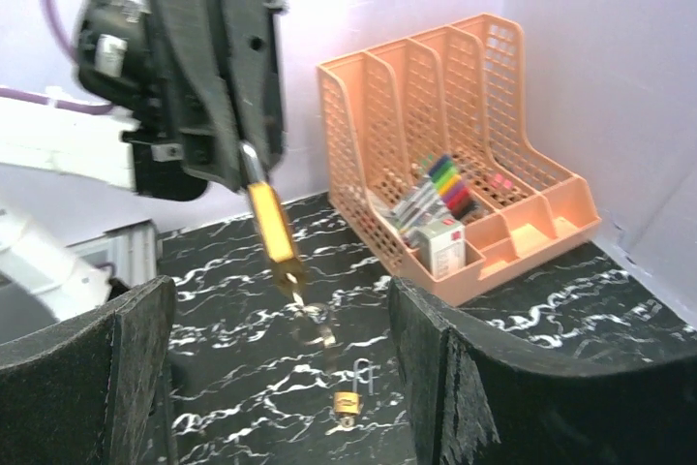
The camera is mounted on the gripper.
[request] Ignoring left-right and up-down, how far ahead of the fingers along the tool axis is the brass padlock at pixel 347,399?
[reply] Approximately 0.102 meters.
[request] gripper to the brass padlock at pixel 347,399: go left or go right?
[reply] Right.
